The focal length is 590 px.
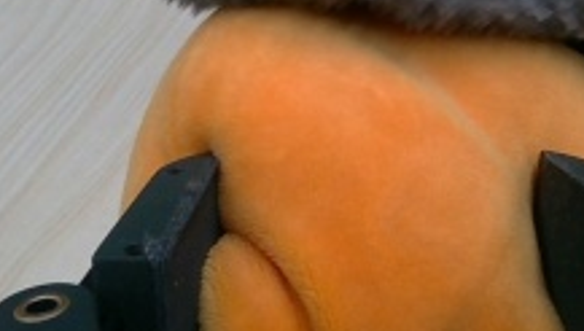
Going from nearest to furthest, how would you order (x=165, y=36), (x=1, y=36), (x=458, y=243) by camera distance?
(x=458, y=243)
(x=165, y=36)
(x=1, y=36)

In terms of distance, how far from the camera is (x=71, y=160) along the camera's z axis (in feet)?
0.789

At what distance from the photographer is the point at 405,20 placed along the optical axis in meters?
0.091

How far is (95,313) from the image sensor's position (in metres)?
0.064

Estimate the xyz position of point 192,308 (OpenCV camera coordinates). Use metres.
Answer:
(-0.014, 0.020, 0.082)

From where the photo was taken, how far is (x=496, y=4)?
0.089 m

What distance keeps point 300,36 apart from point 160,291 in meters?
0.045

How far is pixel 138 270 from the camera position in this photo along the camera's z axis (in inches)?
2.67

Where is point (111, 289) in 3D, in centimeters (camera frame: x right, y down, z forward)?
(-2.1, 1.4, 6.9)

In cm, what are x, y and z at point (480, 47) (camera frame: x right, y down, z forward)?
(3.0, -1.9, 9.1)

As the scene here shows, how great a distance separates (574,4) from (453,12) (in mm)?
28

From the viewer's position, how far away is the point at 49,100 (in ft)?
0.876

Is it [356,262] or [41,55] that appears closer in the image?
[356,262]

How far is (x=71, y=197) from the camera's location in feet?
0.744

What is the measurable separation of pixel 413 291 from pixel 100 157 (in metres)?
0.186

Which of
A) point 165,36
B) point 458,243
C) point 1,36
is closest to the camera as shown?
point 458,243

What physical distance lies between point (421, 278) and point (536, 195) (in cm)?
2.6

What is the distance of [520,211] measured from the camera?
8.7 centimetres

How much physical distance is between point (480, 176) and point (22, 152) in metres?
0.216

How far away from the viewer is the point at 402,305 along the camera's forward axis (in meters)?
0.079

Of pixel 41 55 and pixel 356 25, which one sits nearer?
pixel 356 25

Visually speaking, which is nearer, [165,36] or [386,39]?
[386,39]

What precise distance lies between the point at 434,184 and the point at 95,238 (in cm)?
16.1
